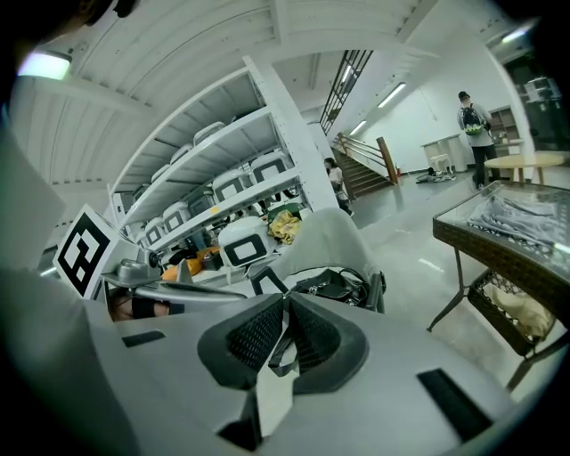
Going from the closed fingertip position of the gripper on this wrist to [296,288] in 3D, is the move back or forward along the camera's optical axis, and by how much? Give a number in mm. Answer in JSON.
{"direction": "forward", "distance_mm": 376}

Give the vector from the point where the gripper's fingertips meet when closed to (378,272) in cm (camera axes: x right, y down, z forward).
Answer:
(25.2, 6.8, 20.1)

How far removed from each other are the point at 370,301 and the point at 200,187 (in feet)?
5.705

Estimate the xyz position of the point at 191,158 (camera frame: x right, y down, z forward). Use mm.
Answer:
(-657, -477, 762)

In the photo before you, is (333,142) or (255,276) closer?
(255,276)

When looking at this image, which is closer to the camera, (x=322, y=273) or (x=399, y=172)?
(x=322, y=273)

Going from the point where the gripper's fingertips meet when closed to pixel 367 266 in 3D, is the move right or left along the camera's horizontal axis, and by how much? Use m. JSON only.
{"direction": "right", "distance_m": 0.250}

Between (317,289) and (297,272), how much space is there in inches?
11.98

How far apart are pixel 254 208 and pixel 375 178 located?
152.19 inches

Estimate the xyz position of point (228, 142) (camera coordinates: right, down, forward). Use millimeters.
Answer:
(-416, -616, 841)

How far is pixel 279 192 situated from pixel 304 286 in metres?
1.135

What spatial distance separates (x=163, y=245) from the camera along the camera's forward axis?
2.967 ft

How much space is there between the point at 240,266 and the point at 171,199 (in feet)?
4.044

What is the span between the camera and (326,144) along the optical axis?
314.5 cm

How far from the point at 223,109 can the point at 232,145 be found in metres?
0.430

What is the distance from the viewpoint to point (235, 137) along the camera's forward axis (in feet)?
2.663

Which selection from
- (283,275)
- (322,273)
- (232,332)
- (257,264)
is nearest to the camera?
(232,332)

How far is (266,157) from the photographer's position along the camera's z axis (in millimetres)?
961

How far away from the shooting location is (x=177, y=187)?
1073 mm

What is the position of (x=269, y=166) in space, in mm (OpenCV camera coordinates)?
(-123, -465, 960)

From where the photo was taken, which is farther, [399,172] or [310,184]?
[399,172]

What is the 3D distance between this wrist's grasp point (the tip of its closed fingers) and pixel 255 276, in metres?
0.530

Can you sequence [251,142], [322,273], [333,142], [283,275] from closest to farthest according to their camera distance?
[322,273], [283,275], [251,142], [333,142]

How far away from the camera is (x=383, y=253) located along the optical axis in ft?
4.069

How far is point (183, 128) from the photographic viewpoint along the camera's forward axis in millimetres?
881

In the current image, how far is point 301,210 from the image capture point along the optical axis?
0.862 m

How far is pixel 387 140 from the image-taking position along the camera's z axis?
3315mm
